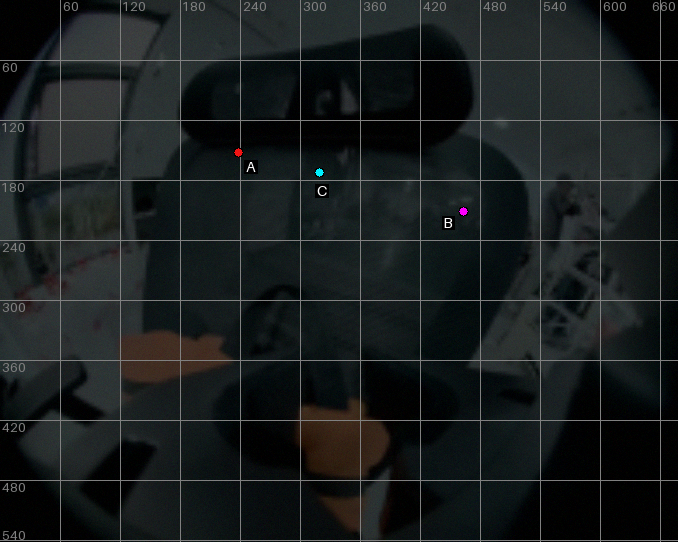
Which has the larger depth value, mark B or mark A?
Mark A.
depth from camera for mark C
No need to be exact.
Approx. 142 mm.
